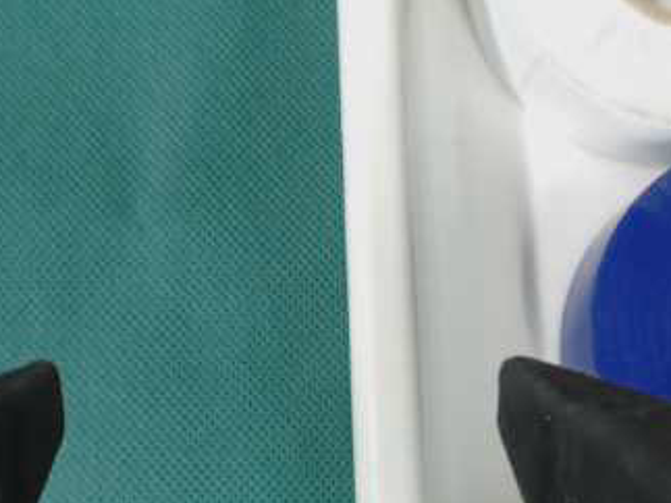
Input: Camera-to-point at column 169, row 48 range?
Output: 25.8cm
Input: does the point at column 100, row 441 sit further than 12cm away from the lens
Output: Yes
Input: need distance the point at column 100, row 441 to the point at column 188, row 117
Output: 6.3cm
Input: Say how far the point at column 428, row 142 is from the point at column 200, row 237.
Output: 4.6cm
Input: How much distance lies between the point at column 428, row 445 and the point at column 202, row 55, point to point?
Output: 8.5cm
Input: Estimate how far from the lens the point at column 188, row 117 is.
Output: 25.4cm
